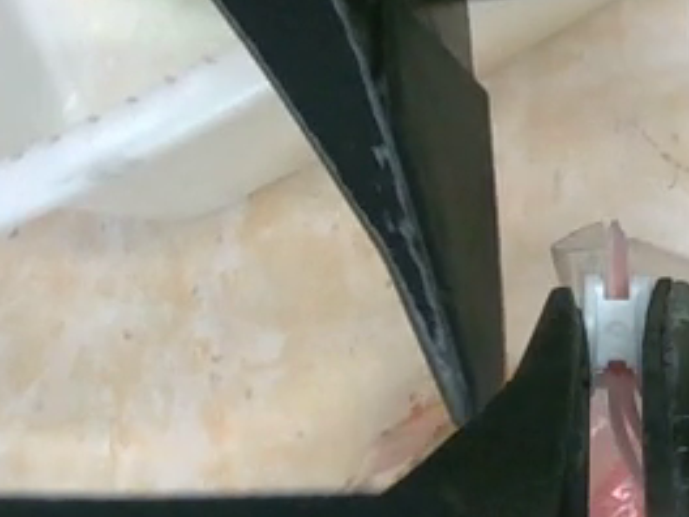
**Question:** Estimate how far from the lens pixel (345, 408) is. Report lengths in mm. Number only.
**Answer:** 439

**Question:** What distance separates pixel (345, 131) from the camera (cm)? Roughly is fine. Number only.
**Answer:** 16

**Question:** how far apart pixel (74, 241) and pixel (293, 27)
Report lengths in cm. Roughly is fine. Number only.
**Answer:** 36

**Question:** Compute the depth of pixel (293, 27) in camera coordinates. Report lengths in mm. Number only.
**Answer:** 147

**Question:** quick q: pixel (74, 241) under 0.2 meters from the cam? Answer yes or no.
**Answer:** no

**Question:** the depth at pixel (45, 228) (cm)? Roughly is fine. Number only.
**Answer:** 50

